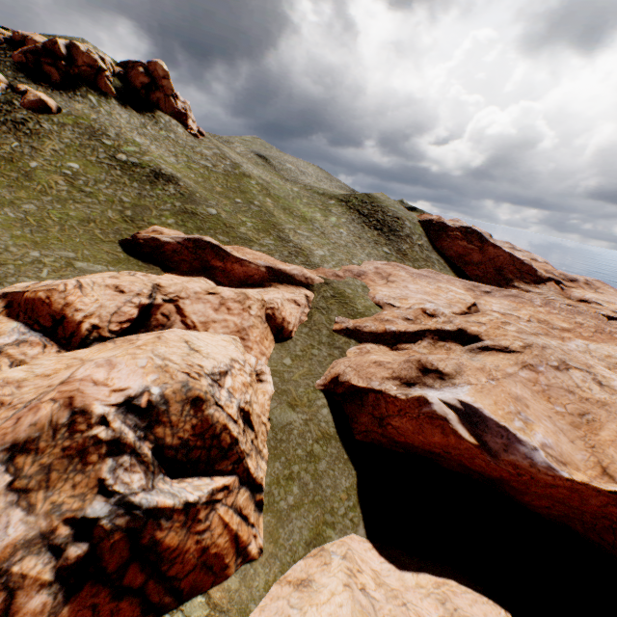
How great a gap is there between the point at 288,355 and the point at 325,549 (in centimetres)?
1275

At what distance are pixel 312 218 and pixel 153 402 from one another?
4055 centimetres

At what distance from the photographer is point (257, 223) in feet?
130

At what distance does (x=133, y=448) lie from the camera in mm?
11453

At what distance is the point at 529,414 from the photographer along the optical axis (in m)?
18.7

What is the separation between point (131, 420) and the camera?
11.7 metres

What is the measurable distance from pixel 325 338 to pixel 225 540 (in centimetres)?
1686

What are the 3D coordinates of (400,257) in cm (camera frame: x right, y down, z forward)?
(1465, -805, 4909)

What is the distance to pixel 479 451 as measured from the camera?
17250 mm

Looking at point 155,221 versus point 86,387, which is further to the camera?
point 155,221

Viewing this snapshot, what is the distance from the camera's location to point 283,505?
52.7 feet

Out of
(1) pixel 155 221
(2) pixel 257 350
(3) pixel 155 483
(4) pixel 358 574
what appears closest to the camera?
(3) pixel 155 483

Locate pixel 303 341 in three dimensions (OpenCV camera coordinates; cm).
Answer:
(-45, 283, 2625)

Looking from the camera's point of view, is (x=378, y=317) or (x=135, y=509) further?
(x=378, y=317)

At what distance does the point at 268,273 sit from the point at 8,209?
69.5 feet

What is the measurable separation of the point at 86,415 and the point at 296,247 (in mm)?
29882

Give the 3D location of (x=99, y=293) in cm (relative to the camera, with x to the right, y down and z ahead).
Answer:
(-1298, -93, 1919)

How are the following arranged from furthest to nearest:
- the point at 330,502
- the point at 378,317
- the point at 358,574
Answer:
the point at 378,317, the point at 330,502, the point at 358,574

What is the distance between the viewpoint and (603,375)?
2575cm

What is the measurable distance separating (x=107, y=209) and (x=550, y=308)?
5422 cm

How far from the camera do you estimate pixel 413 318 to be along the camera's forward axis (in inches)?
1179

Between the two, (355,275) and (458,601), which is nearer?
(458,601)

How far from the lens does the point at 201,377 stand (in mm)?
14109
